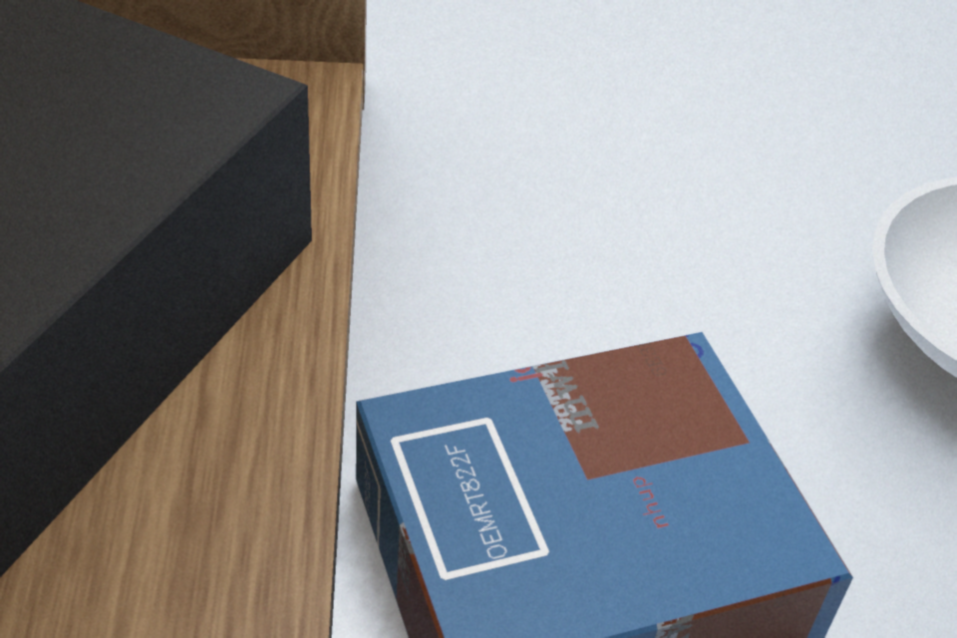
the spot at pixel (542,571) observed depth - 10.2 in
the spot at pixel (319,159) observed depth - 14.2 in
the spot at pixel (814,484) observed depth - 12.4 in
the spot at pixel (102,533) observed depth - 10.7 in
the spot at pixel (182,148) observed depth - 11.1 in
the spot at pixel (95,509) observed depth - 10.8 in
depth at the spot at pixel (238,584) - 10.4 in
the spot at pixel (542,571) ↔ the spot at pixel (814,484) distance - 3.5 in
